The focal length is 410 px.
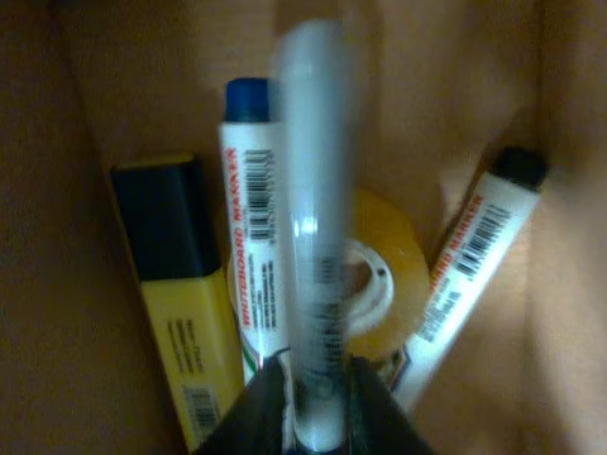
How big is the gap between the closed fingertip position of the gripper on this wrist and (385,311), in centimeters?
3.2

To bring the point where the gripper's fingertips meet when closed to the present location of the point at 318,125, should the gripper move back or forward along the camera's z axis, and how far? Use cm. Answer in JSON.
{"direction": "back", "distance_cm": 2.6}

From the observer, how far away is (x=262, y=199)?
0.10 meters

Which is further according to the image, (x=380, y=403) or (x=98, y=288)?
(x=98, y=288)

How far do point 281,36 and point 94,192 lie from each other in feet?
0.24

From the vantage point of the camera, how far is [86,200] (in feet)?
0.40

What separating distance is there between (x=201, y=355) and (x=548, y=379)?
0.359 ft

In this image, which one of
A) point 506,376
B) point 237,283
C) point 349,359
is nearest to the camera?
point 349,359

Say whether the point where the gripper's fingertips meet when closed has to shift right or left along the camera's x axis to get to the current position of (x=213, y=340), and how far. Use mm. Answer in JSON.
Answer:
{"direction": "left", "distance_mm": 32}

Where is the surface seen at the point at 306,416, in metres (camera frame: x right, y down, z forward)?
(0.001, 0.039, 0.085)

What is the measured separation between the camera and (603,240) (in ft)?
0.30

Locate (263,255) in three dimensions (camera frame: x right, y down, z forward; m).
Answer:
(-0.010, 0.007, 0.103)

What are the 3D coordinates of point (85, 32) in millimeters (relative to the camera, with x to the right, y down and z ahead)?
(-63, -57, 120)

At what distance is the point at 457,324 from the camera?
121 millimetres

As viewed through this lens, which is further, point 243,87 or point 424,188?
point 424,188

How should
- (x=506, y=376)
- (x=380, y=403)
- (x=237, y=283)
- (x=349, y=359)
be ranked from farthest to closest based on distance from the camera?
(x=506, y=376) > (x=237, y=283) > (x=349, y=359) > (x=380, y=403)

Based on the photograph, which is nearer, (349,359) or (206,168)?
(349,359)

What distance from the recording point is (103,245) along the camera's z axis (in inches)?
5.05

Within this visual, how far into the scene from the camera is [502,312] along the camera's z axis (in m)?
0.14

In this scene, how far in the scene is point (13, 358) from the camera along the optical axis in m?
0.09

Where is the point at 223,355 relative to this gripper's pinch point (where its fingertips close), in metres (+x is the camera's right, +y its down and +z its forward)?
(-0.029, 0.006, 0.036)

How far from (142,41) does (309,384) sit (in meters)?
0.10

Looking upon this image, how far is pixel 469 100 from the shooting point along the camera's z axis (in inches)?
4.55

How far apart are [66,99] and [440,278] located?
0.12 m

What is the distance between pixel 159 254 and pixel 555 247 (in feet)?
0.37

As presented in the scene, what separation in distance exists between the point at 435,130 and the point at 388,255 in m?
0.04

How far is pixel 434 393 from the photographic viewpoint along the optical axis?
0.484 ft
